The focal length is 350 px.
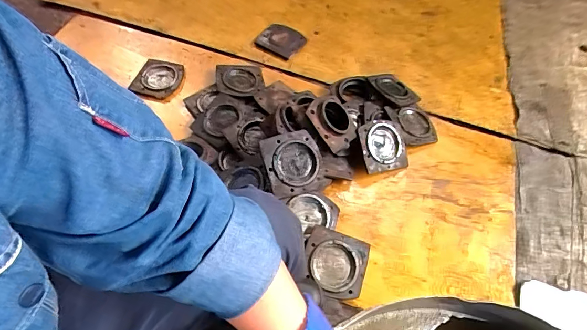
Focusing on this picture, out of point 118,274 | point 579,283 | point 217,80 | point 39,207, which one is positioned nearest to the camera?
point 39,207

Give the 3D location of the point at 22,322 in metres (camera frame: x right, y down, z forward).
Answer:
(-0.180, 0.105, 0.234)

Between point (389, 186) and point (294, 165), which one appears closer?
point (294, 165)

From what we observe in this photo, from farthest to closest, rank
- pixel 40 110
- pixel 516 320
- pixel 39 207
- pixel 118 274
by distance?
pixel 516 320
pixel 118 274
pixel 39 207
pixel 40 110

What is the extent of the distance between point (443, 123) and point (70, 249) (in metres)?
1.353

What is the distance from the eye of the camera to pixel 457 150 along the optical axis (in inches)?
50.10

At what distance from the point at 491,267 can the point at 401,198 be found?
0.993 ft

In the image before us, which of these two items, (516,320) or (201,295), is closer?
(201,295)

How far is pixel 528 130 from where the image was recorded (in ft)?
4.468

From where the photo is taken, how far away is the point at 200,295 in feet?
1.008

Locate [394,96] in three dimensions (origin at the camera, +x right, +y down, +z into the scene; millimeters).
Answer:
(422, -285, 1480)

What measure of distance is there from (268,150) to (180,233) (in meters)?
0.714

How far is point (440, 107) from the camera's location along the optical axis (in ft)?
4.752

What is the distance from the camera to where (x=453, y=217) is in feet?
3.478

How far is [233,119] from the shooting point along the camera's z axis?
1.248 meters

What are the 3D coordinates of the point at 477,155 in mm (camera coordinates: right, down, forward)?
(652, -34, 1252)

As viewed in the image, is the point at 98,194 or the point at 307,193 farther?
the point at 307,193

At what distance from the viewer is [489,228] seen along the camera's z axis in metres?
1.050

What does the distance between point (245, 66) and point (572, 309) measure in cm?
142.6

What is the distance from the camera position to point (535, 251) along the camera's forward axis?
1.014 metres

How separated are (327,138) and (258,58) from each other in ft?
2.942

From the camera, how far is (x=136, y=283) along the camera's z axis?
0.313 metres

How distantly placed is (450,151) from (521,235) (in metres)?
0.355
